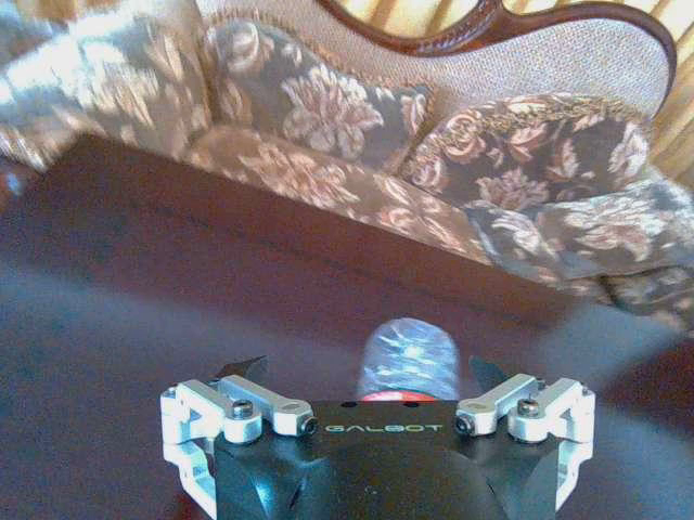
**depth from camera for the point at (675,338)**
Its depth is about 21.2 in.

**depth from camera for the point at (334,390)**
Its depth is about 11.9 in.

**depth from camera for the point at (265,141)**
Its depth is about 48.5 in.

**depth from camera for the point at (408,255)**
Its depth is about 17.4 in.

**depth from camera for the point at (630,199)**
Its depth is about 51.6 in.

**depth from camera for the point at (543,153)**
Its depth is about 53.3 in.

